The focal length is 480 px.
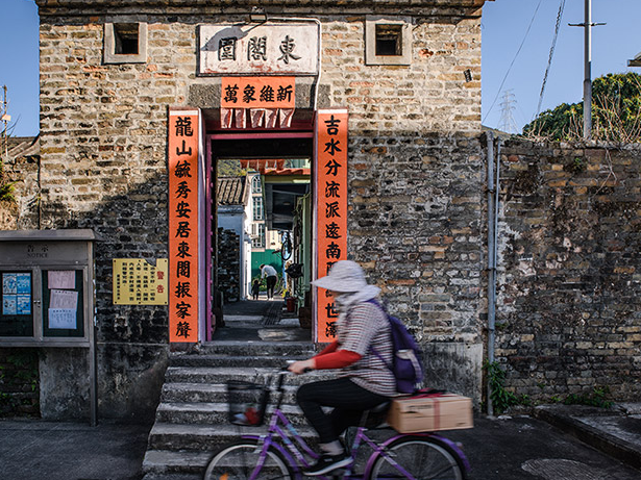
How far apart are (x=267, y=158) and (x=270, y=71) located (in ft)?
9.77

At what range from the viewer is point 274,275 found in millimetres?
17719

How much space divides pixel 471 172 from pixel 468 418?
376 centimetres

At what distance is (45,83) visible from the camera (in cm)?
628

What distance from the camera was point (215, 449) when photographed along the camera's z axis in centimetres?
478

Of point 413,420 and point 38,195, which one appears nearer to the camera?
point 413,420

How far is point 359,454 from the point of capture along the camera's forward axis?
14.7 ft

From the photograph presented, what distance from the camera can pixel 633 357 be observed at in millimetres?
6251

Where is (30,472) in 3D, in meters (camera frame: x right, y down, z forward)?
(-2.69, 2.16, 4.49)

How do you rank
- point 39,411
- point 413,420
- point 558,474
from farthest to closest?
point 39,411 > point 558,474 > point 413,420

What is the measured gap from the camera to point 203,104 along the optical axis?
620cm

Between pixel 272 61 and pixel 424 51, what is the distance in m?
1.98

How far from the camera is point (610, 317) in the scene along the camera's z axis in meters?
6.27

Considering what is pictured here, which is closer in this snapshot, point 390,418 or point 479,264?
point 390,418

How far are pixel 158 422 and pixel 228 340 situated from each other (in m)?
1.67

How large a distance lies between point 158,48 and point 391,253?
398cm

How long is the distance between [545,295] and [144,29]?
6217 millimetres

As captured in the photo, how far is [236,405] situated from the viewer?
3237mm

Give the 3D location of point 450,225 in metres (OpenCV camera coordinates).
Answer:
(1.68, -0.19, 6.22)

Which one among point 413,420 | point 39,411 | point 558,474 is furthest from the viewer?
point 39,411

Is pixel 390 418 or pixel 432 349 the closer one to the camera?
pixel 390 418

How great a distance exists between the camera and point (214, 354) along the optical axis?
610 cm

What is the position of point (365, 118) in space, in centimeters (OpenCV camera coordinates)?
(58, -157, 625)
